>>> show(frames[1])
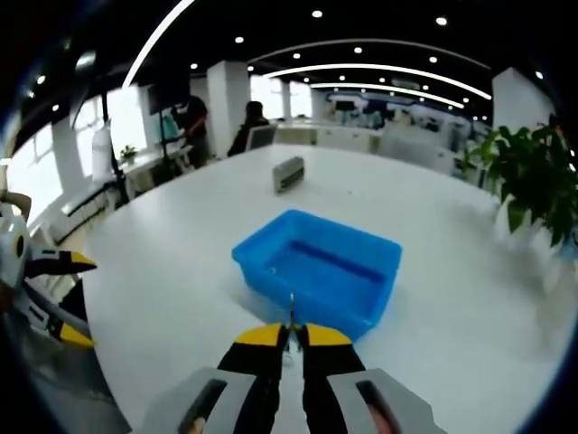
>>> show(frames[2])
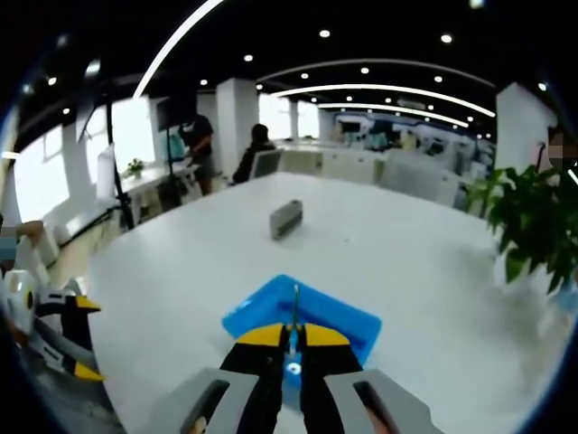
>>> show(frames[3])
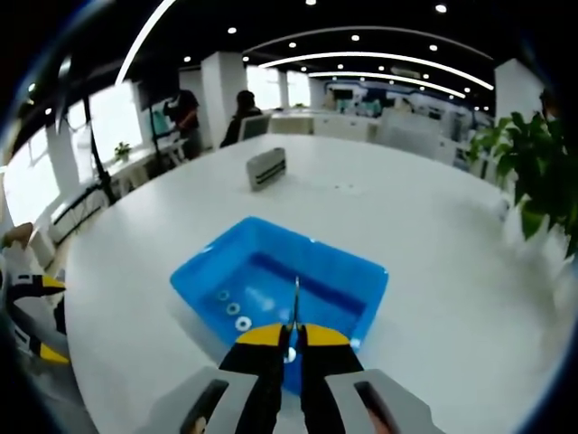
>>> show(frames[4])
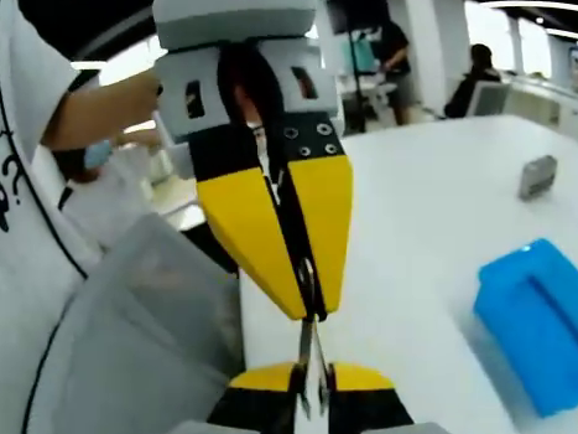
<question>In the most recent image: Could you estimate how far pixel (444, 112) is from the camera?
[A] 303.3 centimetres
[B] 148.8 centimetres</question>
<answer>B</answer>
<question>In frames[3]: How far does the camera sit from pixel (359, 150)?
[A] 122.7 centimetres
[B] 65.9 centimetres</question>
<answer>B</answer>
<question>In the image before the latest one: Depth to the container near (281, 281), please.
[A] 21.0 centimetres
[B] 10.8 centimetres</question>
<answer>A</answer>
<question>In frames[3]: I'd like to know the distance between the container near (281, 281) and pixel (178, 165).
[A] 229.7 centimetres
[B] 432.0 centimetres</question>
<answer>A</answer>
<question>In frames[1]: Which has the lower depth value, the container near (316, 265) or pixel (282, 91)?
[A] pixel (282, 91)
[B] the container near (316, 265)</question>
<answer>B</answer>
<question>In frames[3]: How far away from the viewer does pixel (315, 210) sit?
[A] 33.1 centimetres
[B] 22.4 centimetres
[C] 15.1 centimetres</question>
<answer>A</answer>
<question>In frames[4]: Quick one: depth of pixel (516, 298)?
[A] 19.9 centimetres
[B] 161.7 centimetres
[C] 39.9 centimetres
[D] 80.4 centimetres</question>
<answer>A</answer>
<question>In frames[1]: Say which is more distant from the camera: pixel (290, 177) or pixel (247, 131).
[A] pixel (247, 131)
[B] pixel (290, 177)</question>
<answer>A</answer>
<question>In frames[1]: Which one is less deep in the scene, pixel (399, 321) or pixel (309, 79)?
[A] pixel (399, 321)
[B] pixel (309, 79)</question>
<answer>A</answer>
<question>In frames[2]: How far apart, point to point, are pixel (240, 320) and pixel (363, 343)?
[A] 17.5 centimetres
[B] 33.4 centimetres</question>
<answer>A</answer>
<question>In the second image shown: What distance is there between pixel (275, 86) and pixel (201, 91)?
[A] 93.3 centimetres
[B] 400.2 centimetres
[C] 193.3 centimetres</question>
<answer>C</answer>
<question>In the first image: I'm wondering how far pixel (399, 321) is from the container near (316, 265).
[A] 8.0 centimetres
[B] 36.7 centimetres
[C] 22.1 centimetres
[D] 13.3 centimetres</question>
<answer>D</answer>
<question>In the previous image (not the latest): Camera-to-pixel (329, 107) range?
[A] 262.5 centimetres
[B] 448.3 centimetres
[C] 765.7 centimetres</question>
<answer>B</answer>
